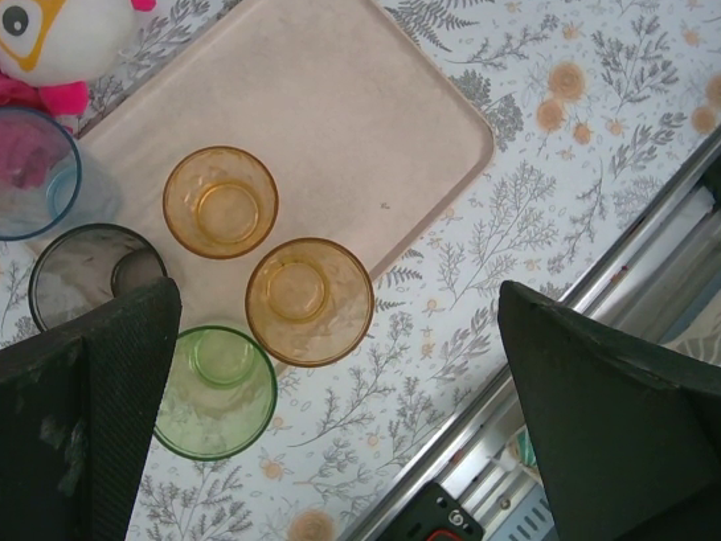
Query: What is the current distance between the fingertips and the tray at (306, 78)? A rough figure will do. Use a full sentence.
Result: Distance from the claw tips to the tray at (306, 78) is estimated at 37 centimetres.
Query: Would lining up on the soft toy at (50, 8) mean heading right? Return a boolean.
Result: false
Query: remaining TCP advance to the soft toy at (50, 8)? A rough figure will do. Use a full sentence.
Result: Along the gripper's pointing direction, the soft toy at (50, 8) lies ahead of the fingertips by 28 centimetres.
